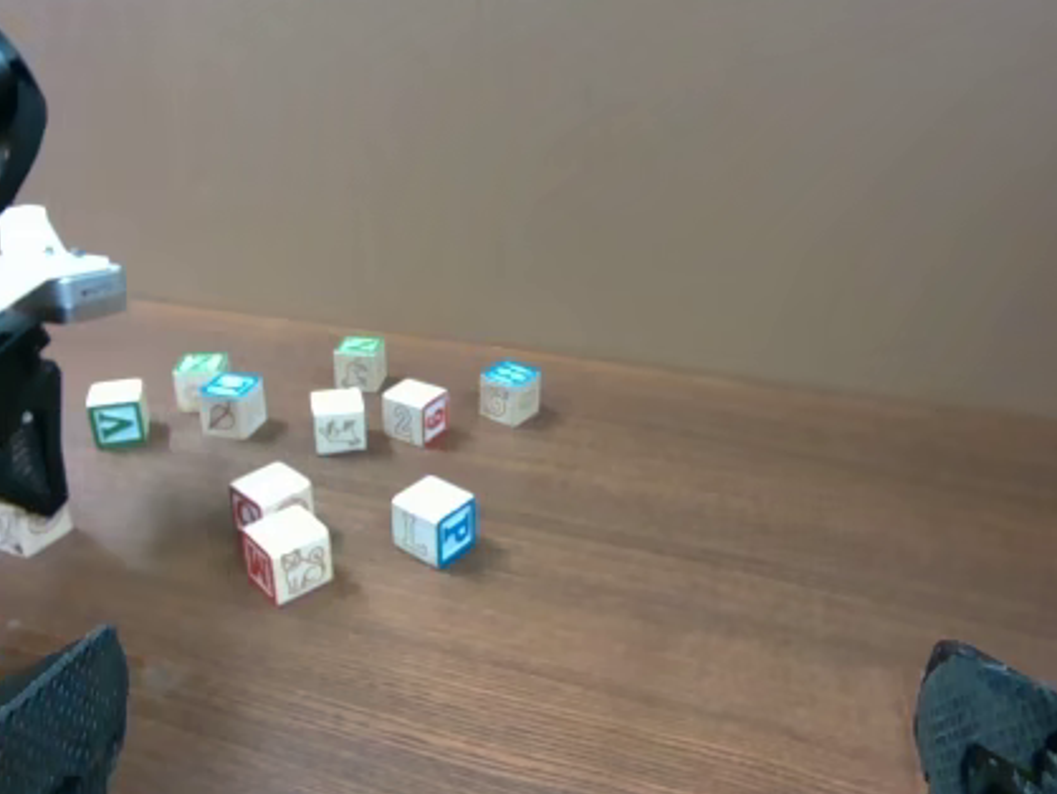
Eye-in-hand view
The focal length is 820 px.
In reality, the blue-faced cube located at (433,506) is 0.045 m wide.
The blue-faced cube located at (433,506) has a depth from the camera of 0.398 m.
